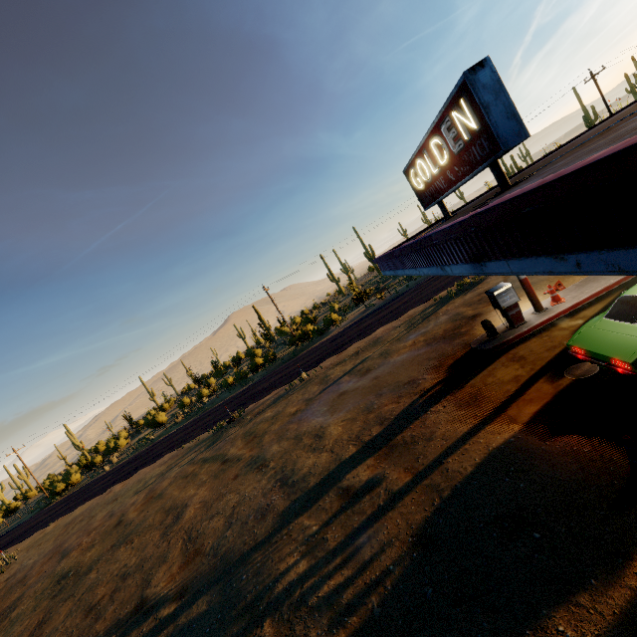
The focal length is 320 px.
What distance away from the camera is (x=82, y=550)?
16.7 meters

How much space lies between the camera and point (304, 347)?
34.5m

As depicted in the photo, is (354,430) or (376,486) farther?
(354,430)

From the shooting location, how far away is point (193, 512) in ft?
42.9

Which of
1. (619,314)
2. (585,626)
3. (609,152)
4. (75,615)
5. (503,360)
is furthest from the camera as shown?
(75,615)

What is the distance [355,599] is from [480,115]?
9.02 meters

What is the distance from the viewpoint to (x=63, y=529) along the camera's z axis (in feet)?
75.9

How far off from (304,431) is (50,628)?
1103cm

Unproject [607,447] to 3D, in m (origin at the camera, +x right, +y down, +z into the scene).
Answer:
(5.11, 2.28, 5.63)

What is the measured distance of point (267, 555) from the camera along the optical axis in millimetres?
8047

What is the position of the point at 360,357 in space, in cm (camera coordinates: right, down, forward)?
(252, 235, 1900)

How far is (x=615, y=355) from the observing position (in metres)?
6.18

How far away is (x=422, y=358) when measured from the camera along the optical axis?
13859 millimetres

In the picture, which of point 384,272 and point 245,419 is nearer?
point 384,272

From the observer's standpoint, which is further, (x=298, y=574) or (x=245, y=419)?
(x=245, y=419)

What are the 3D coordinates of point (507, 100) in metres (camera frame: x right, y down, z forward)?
(3.28, -3.79, 5.53)

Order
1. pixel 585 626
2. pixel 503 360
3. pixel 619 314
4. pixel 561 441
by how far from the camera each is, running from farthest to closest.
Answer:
pixel 503 360 → pixel 619 314 → pixel 561 441 → pixel 585 626

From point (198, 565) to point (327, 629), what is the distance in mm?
5858

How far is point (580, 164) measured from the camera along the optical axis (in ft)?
6.83

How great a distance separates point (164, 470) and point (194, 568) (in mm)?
14172

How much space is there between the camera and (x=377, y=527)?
687cm

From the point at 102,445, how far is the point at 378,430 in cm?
7343

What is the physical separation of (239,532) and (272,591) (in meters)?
3.25
